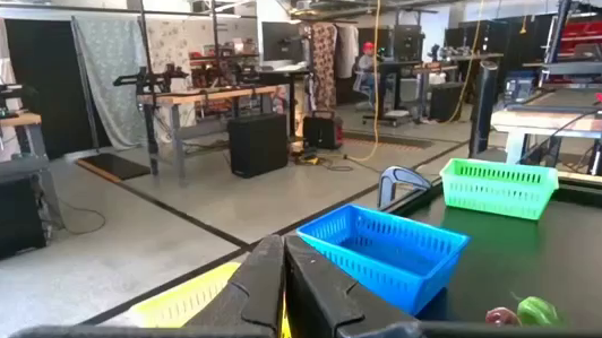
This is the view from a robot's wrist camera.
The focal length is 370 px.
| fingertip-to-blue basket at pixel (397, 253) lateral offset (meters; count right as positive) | +0.17 |
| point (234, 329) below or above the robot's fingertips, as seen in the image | below |
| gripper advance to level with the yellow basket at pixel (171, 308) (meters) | 0.17 |
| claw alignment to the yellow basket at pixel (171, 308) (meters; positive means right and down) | (-0.08, +0.15) |
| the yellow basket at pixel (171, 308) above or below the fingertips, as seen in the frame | below |
